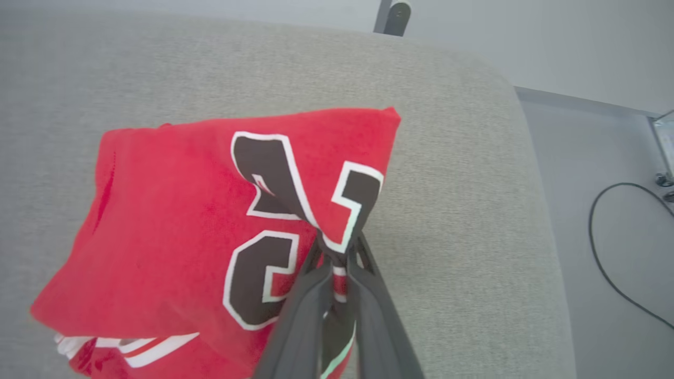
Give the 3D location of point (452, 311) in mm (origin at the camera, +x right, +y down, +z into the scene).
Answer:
(94, 101, 210)

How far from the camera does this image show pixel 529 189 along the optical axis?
26.2 centimetres

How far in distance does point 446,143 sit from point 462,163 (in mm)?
26

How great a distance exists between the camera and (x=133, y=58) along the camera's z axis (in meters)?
0.255

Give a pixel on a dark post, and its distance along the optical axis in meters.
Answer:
(393,15), 0.532 meters

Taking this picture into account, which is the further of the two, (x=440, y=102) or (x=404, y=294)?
(x=440, y=102)

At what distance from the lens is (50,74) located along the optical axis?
9.30 inches

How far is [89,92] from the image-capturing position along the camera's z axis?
0.763ft

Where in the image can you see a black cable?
(593, 249)

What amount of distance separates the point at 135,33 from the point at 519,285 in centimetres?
45.6

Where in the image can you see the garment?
(173, 211)

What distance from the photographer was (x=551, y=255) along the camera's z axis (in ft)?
0.785

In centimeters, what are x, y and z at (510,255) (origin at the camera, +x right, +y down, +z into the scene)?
(15.8, 6.1, 23.3)

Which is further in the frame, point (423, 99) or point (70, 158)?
point (423, 99)

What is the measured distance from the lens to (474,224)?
0.238m

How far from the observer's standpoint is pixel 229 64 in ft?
0.875

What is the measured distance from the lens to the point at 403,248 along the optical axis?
8.68 inches

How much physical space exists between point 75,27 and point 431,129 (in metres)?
0.402

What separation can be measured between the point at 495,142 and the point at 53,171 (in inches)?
16.17
